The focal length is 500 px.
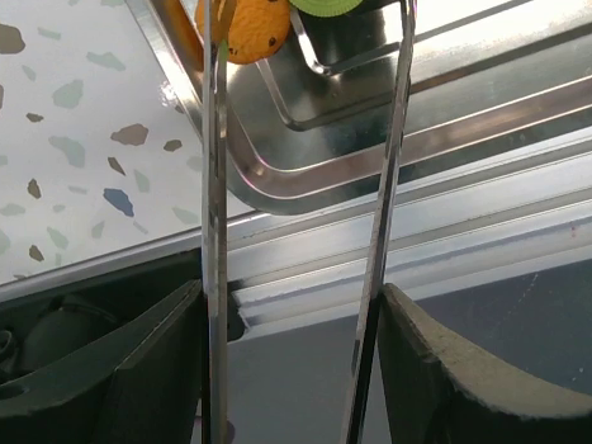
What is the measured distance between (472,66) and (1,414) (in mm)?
229

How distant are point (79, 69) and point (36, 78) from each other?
0.024 m

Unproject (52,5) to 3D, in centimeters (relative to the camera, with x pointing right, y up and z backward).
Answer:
(-11.3, 10.1, -23.1)

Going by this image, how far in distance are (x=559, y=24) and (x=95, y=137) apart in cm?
23.7

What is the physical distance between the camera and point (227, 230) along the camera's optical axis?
0.960ft

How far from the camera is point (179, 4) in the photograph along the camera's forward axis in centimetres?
22.7

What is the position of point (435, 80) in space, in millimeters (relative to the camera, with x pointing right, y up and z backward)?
(68, 68, -234)

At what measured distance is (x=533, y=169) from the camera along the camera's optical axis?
0.255m

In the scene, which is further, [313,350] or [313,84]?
[313,350]

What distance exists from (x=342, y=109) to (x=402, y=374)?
0.167 metres

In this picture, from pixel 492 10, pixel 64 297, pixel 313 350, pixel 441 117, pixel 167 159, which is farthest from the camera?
pixel 313 350

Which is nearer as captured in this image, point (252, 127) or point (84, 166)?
point (252, 127)

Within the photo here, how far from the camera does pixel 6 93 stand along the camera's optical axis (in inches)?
10.12

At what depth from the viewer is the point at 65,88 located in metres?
0.253

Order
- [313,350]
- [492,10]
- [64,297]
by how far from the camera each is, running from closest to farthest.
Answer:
[492,10]
[64,297]
[313,350]

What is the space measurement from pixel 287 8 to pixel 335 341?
0.697 ft

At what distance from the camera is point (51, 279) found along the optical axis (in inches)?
12.86

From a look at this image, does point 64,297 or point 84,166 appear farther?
point 64,297

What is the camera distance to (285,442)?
39.7 centimetres

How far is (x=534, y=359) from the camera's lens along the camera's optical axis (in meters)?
0.324

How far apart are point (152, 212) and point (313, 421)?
0.205m

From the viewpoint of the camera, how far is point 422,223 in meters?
0.278

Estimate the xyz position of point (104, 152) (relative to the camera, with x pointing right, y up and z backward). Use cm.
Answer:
(-10.4, 3.8, -27.2)
